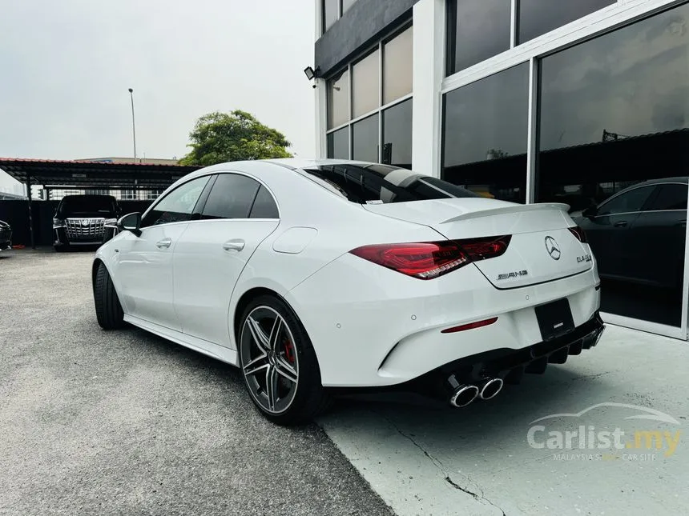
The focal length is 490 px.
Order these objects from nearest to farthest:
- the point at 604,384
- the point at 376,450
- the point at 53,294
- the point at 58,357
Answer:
1. the point at 376,450
2. the point at 604,384
3. the point at 58,357
4. the point at 53,294

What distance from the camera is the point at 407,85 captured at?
320 inches

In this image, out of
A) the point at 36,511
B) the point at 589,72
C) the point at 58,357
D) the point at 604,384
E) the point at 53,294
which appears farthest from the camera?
the point at 53,294

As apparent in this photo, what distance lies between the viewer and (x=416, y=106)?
7445mm

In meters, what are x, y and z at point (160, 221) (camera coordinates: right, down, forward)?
(-1.43, -0.29, 3.83)

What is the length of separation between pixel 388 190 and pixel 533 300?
94 cm

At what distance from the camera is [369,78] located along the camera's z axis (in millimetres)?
9547

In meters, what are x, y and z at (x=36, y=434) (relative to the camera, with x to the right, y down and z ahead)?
(-1.61, 0.92, 2.56)

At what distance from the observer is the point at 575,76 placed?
16.1 feet

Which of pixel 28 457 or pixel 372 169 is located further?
pixel 372 169

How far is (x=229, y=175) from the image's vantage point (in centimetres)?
325

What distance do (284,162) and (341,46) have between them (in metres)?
8.31

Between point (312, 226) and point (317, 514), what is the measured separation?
125cm

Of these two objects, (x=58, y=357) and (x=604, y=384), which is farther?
(x=58, y=357)

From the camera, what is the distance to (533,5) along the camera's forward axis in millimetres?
5469

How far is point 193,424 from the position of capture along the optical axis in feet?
8.73

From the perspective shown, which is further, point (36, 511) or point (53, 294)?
point (53, 294)

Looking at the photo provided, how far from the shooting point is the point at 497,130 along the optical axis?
6.00 m

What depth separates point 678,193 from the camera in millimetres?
3977

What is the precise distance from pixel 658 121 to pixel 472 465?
3543 mm

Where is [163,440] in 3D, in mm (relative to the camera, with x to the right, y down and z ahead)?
(-916, 922, 2479)

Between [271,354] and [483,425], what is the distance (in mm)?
1155

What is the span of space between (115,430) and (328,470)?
122cm
